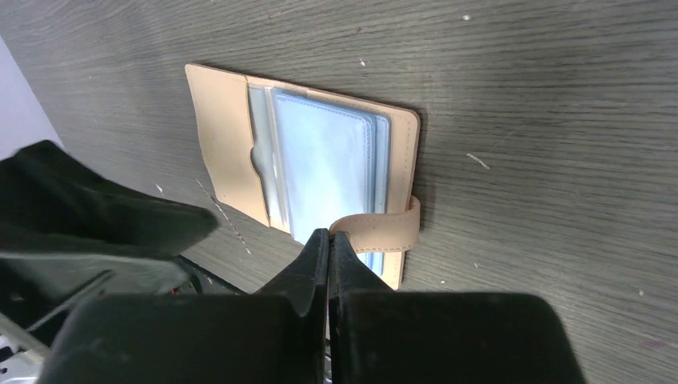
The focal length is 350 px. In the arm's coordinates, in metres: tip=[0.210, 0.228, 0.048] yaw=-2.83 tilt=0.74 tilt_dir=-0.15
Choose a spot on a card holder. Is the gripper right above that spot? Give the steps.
Card holder: at (382, 232)
Going straight down, the gripper lands at: (370, 205)
Offset right in the picture ~ 0.015 m
Offset up in the picture ~ -0.002 m
Picture right, in the arm's axes = (cos(yaw), sin(yaw)) = (cos(-2.83), sin(-2.83)) = (-0.952, -0.307)
Picture up, in the arm's axes = (-sin(yaw), cos(yaw)) = (0.307, -0.952)
Move = offset right * picture right + offset up * picture up = 0.015 * (-0.952, -0.307) + (-0.002) * (0.307, -0.952) = (-0.015, -0.003) m
Target = tip + move = (0.210, 0.228) + (-0.015, -0.003) = (0.195, 0.225) m
Length of the move = sqrt((-0.015)**2 + (-0.003)**2) = 0.015 m
Lined up (within 0.02 m)? 0.015 < 0.02, so yes
